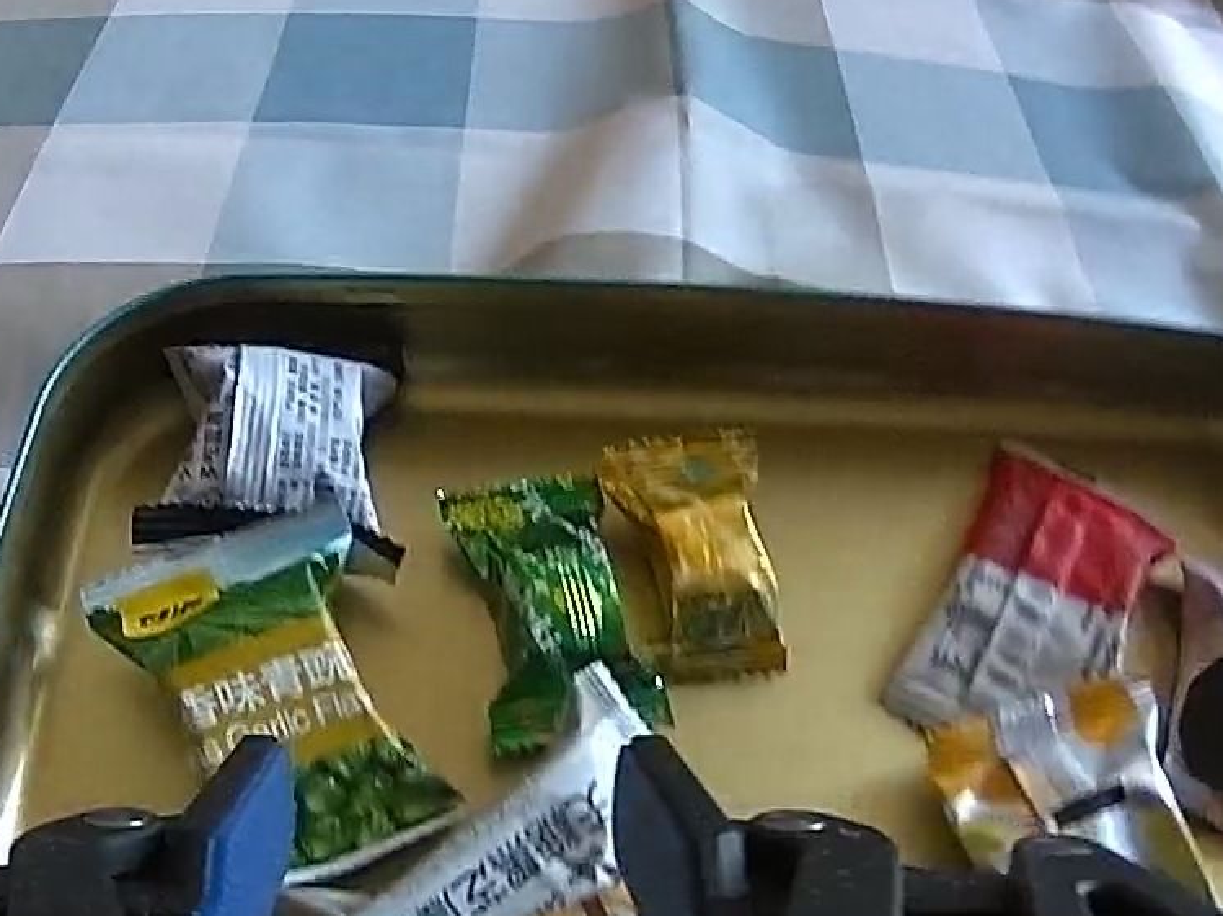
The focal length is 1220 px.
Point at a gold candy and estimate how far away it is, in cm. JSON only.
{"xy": [700, 561], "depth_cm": 22.5}
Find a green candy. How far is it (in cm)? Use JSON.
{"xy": [545, 602], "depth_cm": 22.2}
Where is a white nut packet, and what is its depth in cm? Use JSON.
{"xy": [529, 911], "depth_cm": 18.5}
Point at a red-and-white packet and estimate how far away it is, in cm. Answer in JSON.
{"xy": [1034, 594], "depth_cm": 22.8}
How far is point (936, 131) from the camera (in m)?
0.352
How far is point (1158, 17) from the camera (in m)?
0.406
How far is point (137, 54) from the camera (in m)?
0.372
